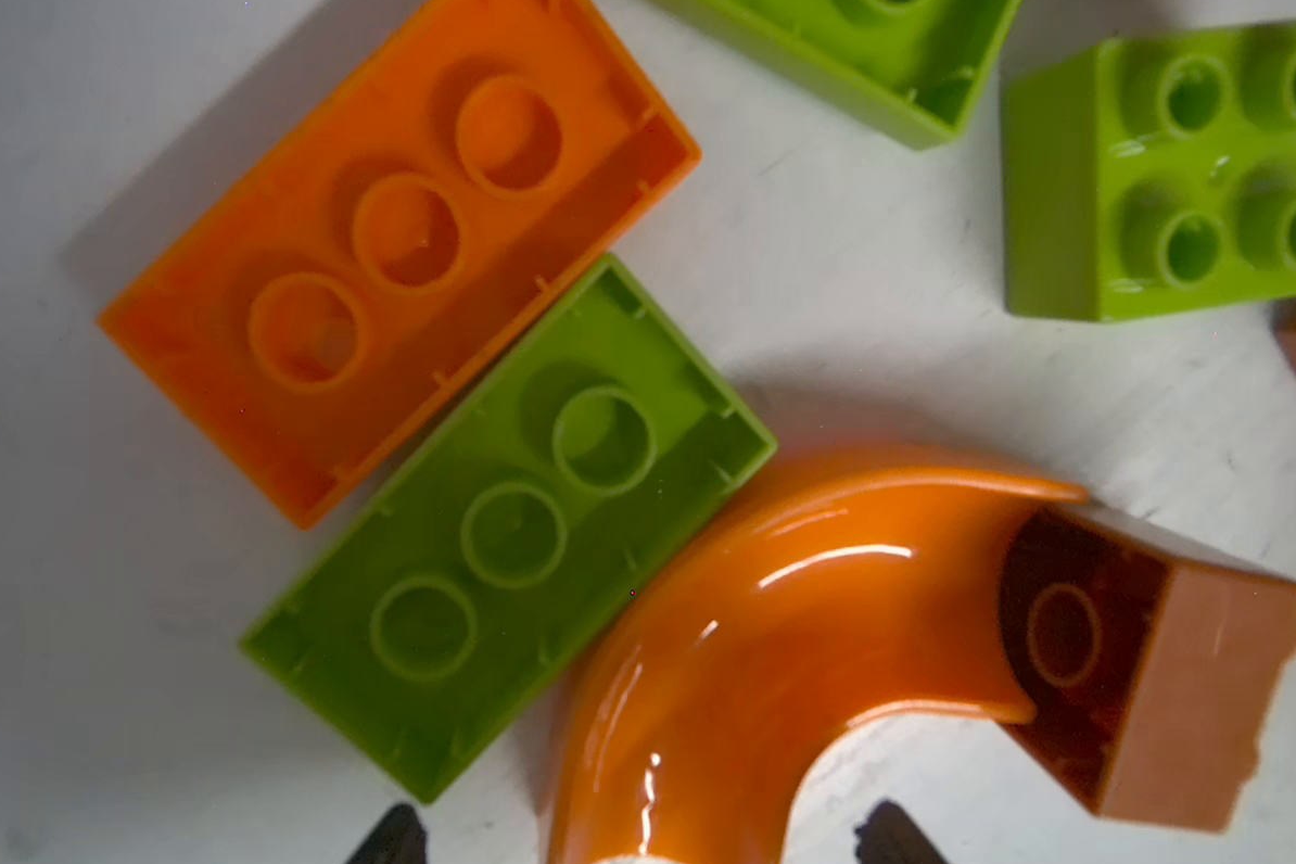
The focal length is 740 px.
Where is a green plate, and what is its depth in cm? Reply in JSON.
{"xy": [507, 530], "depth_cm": 9.5}
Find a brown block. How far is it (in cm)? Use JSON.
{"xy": [1182, 689], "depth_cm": 8.7}
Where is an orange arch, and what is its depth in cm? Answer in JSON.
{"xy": [729, 666], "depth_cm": 10.3}
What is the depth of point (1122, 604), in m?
0.09
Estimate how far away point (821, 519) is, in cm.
9.7
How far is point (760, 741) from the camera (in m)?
0.10
